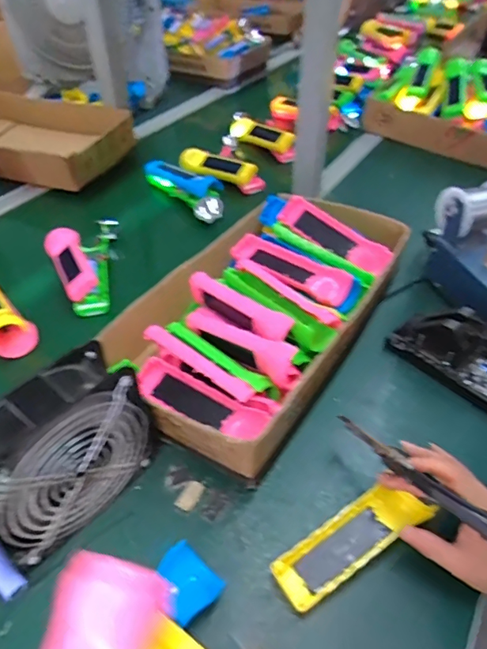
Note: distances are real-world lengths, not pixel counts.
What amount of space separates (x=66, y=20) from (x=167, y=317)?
91.0 cm

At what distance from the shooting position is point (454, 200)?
62.8 centimetres

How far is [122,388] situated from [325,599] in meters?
0.24

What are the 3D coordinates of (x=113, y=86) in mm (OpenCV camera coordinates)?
(-254, -465, 950)

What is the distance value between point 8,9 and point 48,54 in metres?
0.12

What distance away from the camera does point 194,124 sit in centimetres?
148.6

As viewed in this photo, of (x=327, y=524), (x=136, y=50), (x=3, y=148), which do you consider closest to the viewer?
(x=327, y=524)

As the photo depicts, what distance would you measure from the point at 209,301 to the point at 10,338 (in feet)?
0.84

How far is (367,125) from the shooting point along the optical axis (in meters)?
1.06

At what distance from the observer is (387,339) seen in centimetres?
60.8

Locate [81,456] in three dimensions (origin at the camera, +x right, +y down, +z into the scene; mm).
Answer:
(-132, 108, 397)

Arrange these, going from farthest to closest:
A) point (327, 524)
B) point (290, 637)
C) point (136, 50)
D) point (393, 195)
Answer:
point (136, 50) > point (393, 195) > point (327, 524) > point (290, 637)

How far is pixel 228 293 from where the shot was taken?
1.831ft

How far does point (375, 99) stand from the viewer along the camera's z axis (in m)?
1.02

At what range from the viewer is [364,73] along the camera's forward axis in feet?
4.35

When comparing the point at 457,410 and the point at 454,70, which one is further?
the point at 454,70

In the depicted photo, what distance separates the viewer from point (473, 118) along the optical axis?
0.93 metres

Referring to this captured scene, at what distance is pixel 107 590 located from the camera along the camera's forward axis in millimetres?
243

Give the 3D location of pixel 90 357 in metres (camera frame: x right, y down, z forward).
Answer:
(-0.132, 0.028, 0.419)

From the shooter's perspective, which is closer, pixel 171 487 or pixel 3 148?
pixel 171 487

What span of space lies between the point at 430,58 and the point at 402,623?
1.14 meters

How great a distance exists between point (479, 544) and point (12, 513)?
366 mm

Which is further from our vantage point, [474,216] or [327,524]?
[474,216]
